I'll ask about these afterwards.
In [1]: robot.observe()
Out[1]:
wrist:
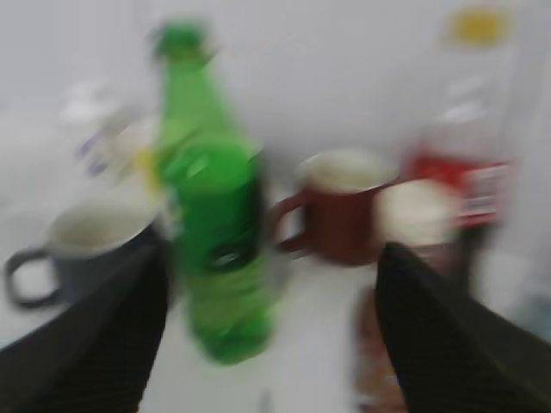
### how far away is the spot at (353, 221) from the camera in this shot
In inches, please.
approximately 14.0 in

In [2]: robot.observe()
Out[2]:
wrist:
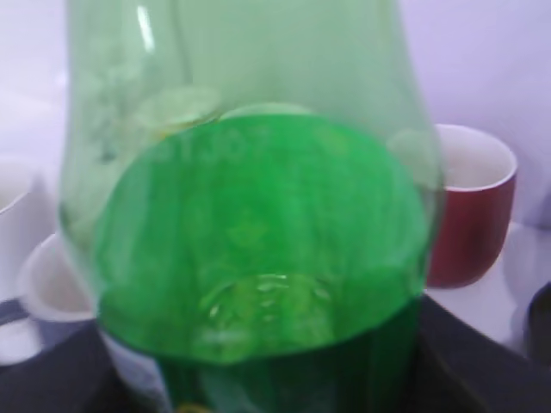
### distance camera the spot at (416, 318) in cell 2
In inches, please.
approximately 3.2 in

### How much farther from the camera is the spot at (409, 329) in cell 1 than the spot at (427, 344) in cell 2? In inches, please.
1.0 in

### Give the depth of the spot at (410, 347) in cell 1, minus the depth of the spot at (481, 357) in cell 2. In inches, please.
1.1 in

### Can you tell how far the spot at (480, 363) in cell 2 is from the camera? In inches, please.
approximately 2.6 in

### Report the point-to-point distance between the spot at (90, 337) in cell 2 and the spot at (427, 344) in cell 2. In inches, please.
approximately 2.3 in

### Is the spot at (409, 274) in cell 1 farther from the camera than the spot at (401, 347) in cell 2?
yep

